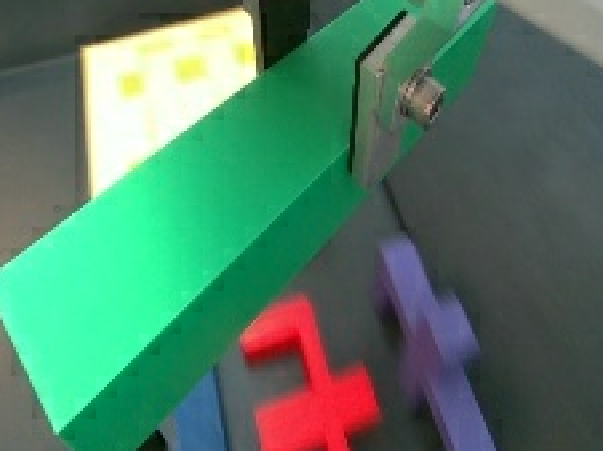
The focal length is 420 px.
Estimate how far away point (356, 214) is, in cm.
47.1
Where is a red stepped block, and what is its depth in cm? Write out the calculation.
Pixel: (313, 420)
Endpoints: (258, 435), (376, 412)
Apparent span = sqrt((376 - 258)^2 + (435 - 412)^2) = 120 px
Real span: about 9.9 cm
Distance = focal length * real span / apparent span = 420 * 9.9 / 120 = 34.6 cm
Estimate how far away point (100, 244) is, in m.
0.115
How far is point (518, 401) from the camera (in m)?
0.356
